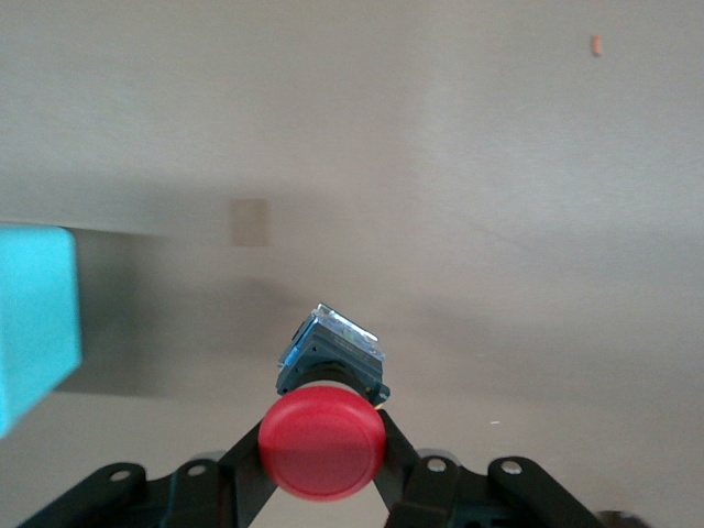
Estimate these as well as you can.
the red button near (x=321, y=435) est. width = 3.6 centimeters
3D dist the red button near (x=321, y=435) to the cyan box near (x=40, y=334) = 21.0 centimeters
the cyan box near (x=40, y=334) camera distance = 24.2 centimeters
